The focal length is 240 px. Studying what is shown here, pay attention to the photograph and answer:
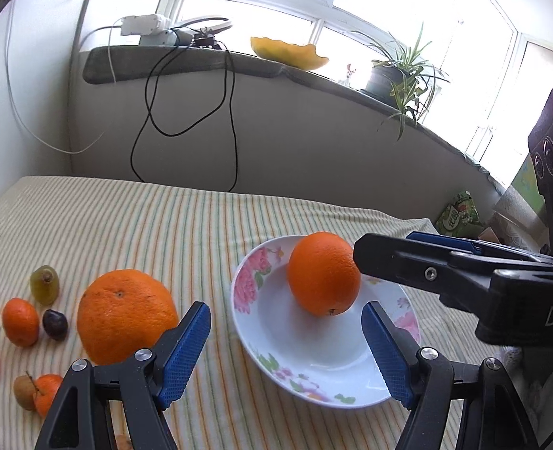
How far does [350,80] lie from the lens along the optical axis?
1.06 metres

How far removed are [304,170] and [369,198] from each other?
22.8cm

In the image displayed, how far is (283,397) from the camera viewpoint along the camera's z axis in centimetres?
14.5

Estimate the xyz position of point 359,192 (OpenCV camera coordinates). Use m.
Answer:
(0.231, -0.093, 0.652)

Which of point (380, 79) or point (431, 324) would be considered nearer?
point (431, 324)

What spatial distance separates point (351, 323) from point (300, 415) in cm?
10.5

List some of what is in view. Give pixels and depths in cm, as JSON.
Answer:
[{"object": "bigger orange", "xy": [127, 316], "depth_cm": 11.3}]

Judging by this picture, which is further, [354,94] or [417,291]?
[354,94]

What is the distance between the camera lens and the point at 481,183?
2.325ft

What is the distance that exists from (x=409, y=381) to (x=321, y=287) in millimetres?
124

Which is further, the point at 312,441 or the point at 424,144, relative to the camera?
the point at 424,144

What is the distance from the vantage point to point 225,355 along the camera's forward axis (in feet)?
0.54

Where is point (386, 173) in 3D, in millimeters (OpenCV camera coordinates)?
(307, -148, 623)

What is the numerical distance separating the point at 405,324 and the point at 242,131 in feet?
1.50

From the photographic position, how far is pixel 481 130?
1.39 meters

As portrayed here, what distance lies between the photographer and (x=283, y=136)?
0.51 metres

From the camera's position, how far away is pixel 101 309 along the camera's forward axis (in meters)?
0.11

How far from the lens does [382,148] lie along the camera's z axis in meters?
0.57
